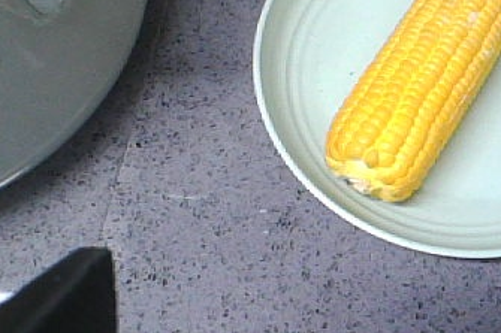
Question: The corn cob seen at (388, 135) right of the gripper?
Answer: yes

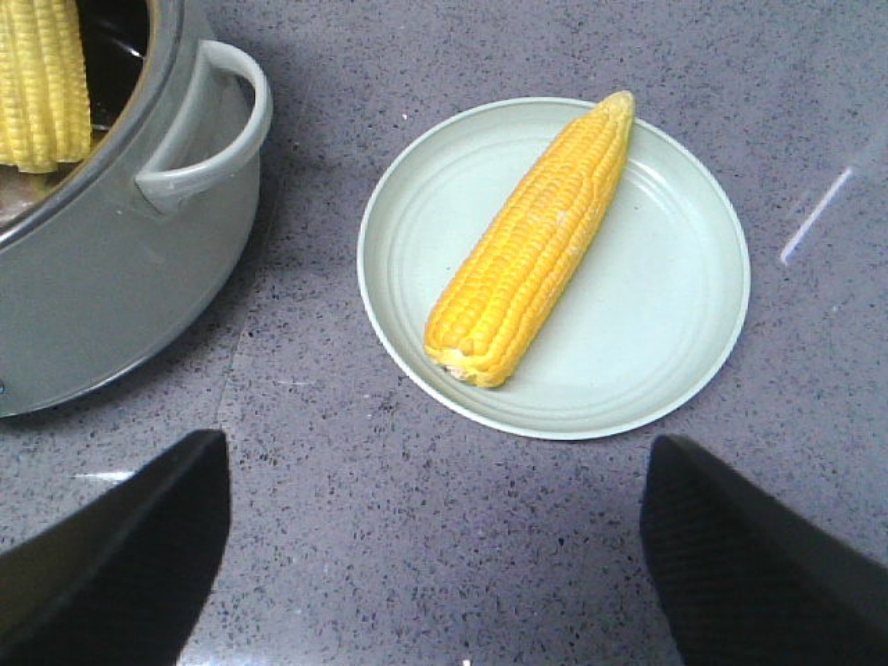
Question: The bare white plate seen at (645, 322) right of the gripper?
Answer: yes

